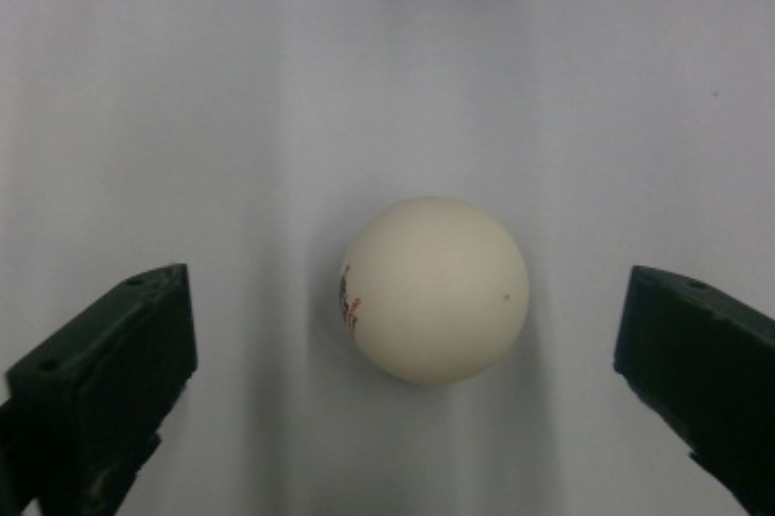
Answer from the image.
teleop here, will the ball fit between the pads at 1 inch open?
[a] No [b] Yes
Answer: a
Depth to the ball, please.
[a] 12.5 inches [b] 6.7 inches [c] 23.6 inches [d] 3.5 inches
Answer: d
